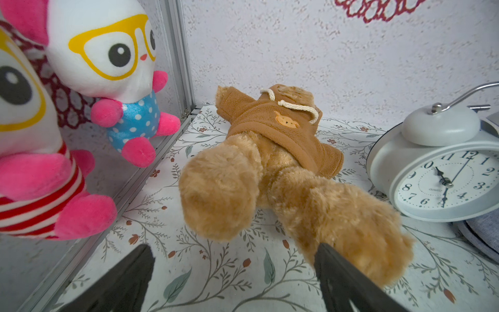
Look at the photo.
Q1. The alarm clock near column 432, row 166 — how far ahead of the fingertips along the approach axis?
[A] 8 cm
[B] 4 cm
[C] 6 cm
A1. [A]

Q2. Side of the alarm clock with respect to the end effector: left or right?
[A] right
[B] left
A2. [A]

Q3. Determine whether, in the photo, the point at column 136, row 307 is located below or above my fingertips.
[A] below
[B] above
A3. [A]

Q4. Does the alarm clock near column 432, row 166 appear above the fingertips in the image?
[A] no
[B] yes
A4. [B]

